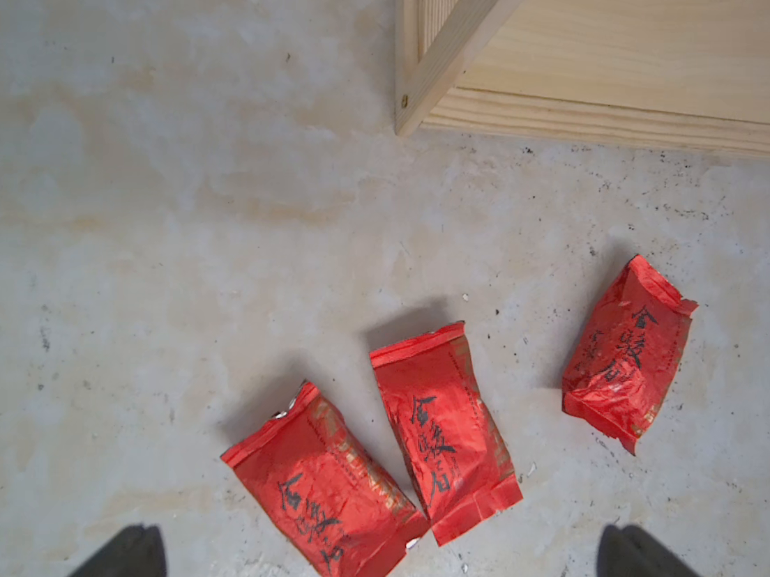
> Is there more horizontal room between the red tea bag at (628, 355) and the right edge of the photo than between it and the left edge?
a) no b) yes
a
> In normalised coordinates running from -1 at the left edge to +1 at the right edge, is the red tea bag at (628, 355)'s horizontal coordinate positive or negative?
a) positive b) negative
a
